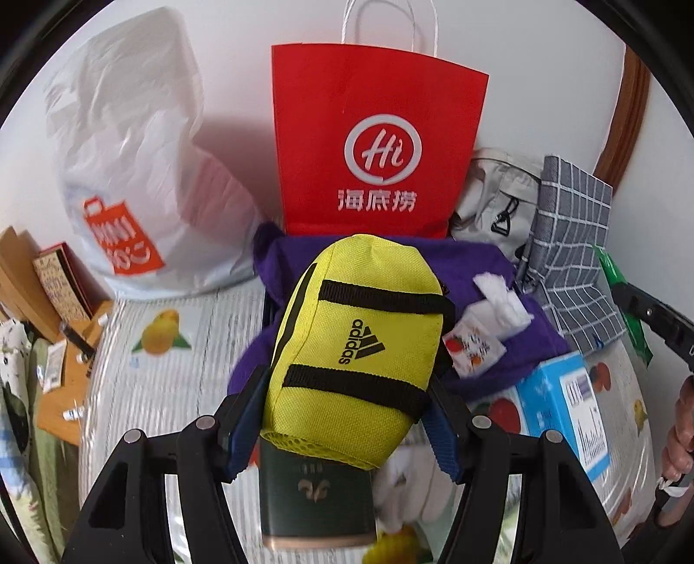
**Question:** How long would a straight line from the spot at (404,106) to the spot at (488,256) be?
[A] 0.25 metres
[B] 0.17 metres
**Answer:** [A] 0.25 metres

**Question:** What's the range from the camera to the spot at (348,122)?
[A] 0.14 metres
[B] 0.22 metres
**Answer:** [B] 0.22 metres

**Question:** How far back from the lens is the spot at (274,82)?
[A] 0.08 metres
[B] 0.18 metres
[C] 0.12 metres
[D] 0.28 metres
**Answer:** [B] 0.18 metres

**Question:** I'd like the distance from the camera to the spot at (174,499).
[A] 0.16 metres
[B] 0.08 metres
**Answer:** [A] 0.16 metres

**Question:** How far away from the viewer does the spot at (404,106) sit?
[A] 0.90 metres
[B] 1.87 metres
[C] 0.21 metres
[D] 0.44 metres
**Answer:** [C] 0.21 metres

**Question:** Distance from camera: which is greater, the spot at (155,298) or the spot at (488,256)?
[A] the spot at (488,256)
[B] the spot at (155,298)
**Answer:** [A] the spot at (488,256)

**Question:** What's the camera's distance to the spot at (528,328)?
[A] 0.28 metres
[B] 0.16 metres
**Answer:** [A] 0.28 metres

